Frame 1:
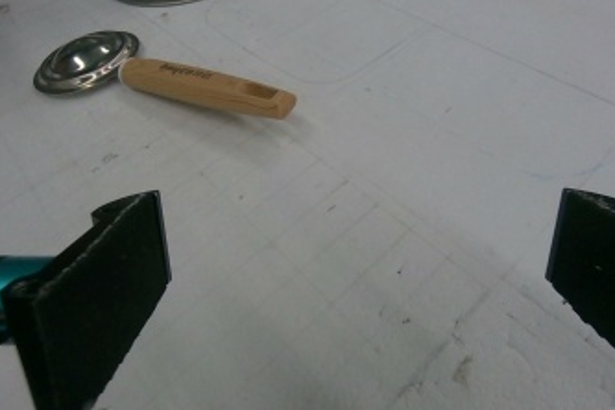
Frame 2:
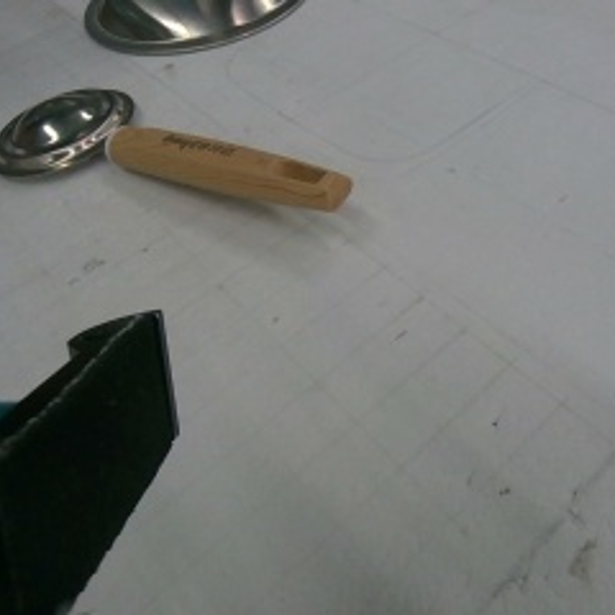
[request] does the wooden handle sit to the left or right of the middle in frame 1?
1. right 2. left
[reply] 2
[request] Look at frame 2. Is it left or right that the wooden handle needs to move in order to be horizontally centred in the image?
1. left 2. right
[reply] 2
